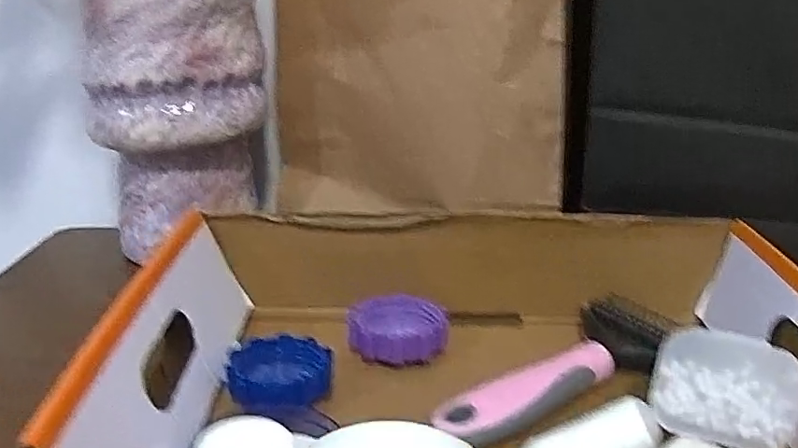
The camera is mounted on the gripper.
For my lab report, what is the width of the purple lid seen at (400, 329)?
[a] 5.4cm
[b] 3.3cm
[a]
Find the distance between the purple lid seen at (400, 329) and the camera.
[a] 8.0cm
[b] 17.3cm
[c] 80.7cm
[d] 37.4cm
[d]
At what distance from the camera does the black bag appear?
[a] 37.2cm
[b] 71.3cm
[a]
Measure the straight-line distance from the black bag seen at (753, 17) to the purple lid seen at (400, 329).
[a] 29.6cm
[b] 305.8cm
[c] 140.4cm
[d] 64.5cm
[a]
